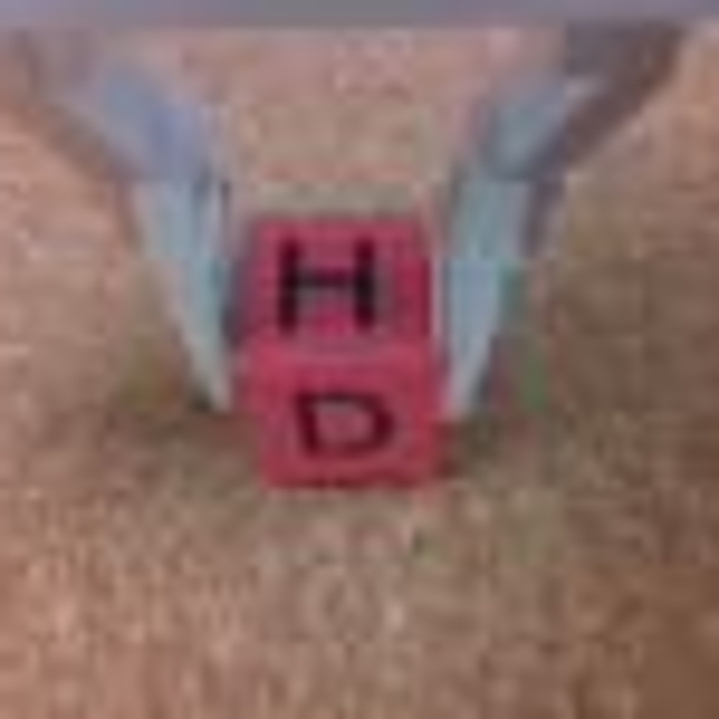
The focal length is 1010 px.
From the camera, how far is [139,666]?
0.571 ft

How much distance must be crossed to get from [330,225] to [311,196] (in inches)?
2.45

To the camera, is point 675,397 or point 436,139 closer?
point 675,397

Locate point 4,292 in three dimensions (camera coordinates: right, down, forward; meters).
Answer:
(-0.083, -0.016, 0.237)

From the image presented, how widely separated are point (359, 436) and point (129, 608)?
5.2cm

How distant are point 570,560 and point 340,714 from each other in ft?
0.16

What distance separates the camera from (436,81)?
0.27 meters

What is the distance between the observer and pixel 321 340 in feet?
0.57

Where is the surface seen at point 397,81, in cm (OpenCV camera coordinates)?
(1.0, -7.4, 27.0)

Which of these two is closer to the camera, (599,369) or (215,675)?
(215,675)

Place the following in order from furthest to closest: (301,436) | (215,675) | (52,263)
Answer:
(52,263)
(301,436)
(215,675)

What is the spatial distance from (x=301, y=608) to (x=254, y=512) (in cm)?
2.2

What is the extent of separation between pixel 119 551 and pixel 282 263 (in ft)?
0.20

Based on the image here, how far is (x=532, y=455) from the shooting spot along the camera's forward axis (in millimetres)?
192

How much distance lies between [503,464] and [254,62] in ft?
0.49

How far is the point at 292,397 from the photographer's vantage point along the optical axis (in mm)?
181

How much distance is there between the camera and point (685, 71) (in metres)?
0.26

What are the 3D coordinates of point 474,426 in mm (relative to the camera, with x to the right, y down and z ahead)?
(23, 13, 198)

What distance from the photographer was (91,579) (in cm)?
18.6

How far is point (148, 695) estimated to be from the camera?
0.17m

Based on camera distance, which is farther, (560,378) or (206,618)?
(560,378)

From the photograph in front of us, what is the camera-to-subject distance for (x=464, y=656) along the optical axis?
6.64 inches

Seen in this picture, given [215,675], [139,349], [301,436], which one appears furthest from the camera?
[139,349]
